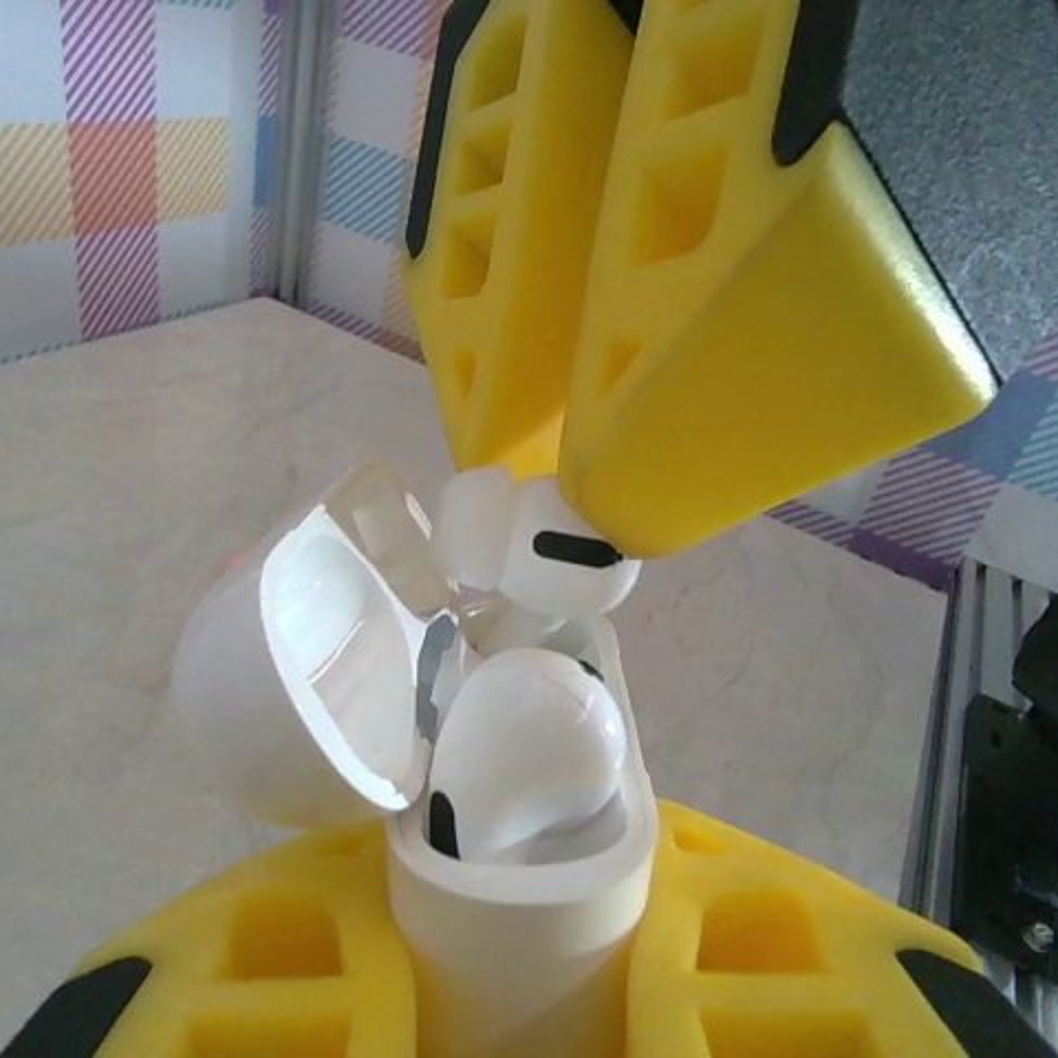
[request] Which way, left or right, should the lid be dragged across the image to reach the earbud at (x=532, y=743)?
[reply] right
[request] Is the width of the earbud under 30 mm?
[reply] yes
